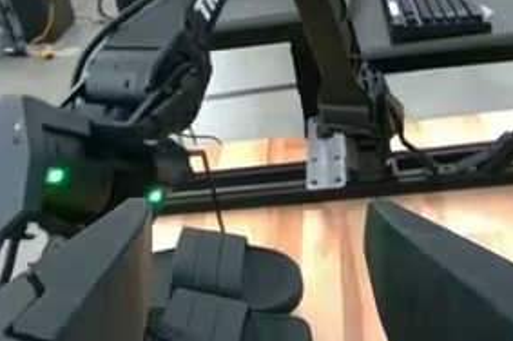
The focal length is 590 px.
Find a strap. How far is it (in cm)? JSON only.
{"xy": [211, 251], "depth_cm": 56.3}
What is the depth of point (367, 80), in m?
0.672
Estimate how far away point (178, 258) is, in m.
0.560
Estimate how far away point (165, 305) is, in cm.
55.1
